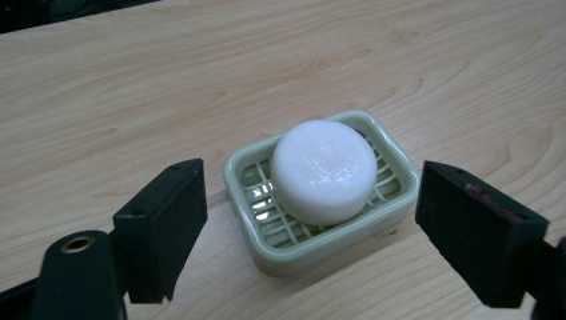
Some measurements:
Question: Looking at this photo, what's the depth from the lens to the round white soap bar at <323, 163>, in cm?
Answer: Roughly 17.3 cm.

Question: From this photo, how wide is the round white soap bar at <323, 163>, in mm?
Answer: Something like 62 mm.

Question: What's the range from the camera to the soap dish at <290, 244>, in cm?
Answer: 18.2 cm.

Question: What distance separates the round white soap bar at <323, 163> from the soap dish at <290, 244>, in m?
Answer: Roughly 0.056 m.

